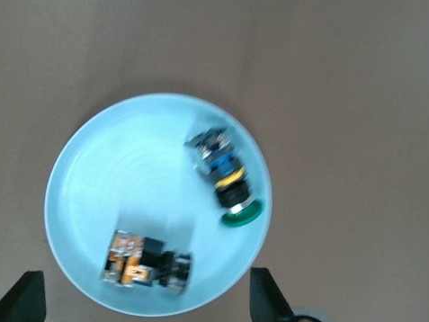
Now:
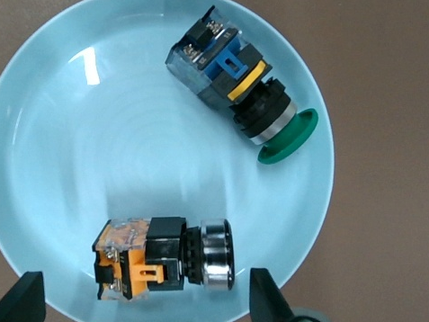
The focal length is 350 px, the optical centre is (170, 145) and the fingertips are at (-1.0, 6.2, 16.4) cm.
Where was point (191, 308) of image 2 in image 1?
[149, 299]
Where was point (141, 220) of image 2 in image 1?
[137, 236]
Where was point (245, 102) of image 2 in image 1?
[226, 189]
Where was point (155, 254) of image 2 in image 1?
[144, 262]
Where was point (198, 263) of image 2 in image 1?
[169, 274]
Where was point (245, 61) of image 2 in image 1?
[233, 166]
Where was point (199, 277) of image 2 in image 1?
[166, 282]
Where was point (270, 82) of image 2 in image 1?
[243, 181]
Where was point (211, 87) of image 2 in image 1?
[209, 174]
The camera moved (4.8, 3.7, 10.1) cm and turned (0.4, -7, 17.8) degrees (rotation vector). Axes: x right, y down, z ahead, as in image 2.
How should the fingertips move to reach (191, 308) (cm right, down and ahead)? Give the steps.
Same point in image 1: (149, 299)
Lens distortion: small
With the camera's turn undone = (149, 299) rotated by (-0.4, 7, -17.8) degrees = (240, 296)
Disparity in x = 240 - 191 = 49 px
Pixels from centre = 240 - 170 = 70 px
Depth = (focal length * move right - pixels from centre * move ahead) / disparity = (350 * 4.8 - 70 * 10.1) / 49 = (1680 - 707) / 49 = 973 / 49 = 19.9 cm
Right of the camera = (x - centre x) * depth / focal length = (191 - 170) * 19.9 / 350 = 1.2 cm
Down from the camera = (y - centre y) * depth / focal length = (308 - 145) * 19.9 / 350 = 9.3 cm
From the fingertips = (right, down, depth) - fingertips = (1.2, 9.3, 19.9) - (-1.0, 6.2, 16.4) = (2.2, 3.1, 3.5) cm
Would closing now pinch that exact spot? no
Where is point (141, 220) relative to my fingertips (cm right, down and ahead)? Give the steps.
Same point in image 1: (137, 236)
Lens distortion: small
With the camera's turn undone = (137, 236) rotated by (-0.4, 7, -17.8) degrees = (209, 238)
Disparity in x = 209 - 141 = 68 px
Pixels from centre = 209 - 170 = 39 px
Depth = (focal length * move right - pixels from centre * move ahead) / disparity = (350 * 4.8 - 39 * 10.1) / 68 = (1680 - 393.9) / 68 = 1286.1 / 68 = 18.9 cm
Right of the camera = (x - centre x) * depth / focal length = (141 - 170) * 18.9 / 350 = -1.6 cm
Down from the camera = (y - centre y) * depth / focal length = (220 - 145) * 18.9 / 350 = 4.0 cm
From the fingertips = (right, down, depth) - fingertips = (-1.6, 4.0, 18.9) - (-1.0, 6.2, 16.4) = (-0.6, -2.2, 2.5) cm
Would closing now pinch that exact spot? no
